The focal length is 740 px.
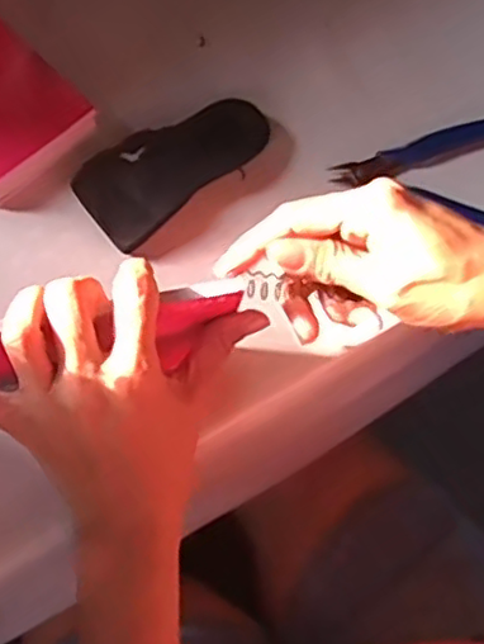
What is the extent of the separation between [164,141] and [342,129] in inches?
4.67

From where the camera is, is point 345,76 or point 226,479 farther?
point 345,76

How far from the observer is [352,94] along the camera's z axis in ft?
1.600

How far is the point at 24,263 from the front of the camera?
41.4 cm

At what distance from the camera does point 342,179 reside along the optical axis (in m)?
0.454

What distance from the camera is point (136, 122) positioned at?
1.489 feet

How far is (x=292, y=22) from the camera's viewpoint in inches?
19.36

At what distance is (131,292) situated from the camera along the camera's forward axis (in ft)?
1.047

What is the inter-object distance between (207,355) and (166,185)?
0.408 feet

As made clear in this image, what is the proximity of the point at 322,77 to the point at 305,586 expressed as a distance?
14.06 inches

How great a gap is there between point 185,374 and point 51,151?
0.163m

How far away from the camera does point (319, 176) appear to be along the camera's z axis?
1.504 feet

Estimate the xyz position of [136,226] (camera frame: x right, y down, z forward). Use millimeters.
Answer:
(-62, -57, 424)

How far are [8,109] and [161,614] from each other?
0.922 ft

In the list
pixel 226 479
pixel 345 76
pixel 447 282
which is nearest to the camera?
pixel 447 282

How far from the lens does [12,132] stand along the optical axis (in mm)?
411

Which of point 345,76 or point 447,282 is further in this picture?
point 345,76

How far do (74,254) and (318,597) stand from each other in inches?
12.12

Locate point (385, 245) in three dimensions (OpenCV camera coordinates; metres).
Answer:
(0.060, -0.035, 0.331)

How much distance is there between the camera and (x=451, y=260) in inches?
12.82

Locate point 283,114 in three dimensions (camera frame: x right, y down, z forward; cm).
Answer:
(2.5, -13.3, 47.0)

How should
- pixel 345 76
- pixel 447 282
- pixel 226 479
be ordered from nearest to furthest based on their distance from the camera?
pixel 447 282, pixel 226 479, pixel 345 76
